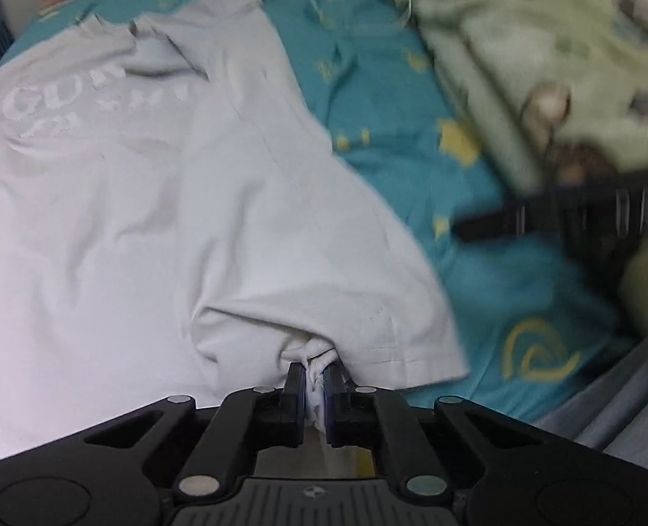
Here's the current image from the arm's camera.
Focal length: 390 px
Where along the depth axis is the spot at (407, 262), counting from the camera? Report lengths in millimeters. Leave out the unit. 231
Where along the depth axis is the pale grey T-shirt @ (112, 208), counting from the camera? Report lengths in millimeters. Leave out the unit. 252
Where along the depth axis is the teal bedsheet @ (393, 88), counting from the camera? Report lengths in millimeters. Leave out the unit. 469
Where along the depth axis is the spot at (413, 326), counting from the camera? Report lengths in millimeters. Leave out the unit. 202
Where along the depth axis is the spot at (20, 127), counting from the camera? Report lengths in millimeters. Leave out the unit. 320
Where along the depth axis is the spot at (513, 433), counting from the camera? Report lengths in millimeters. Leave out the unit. 76
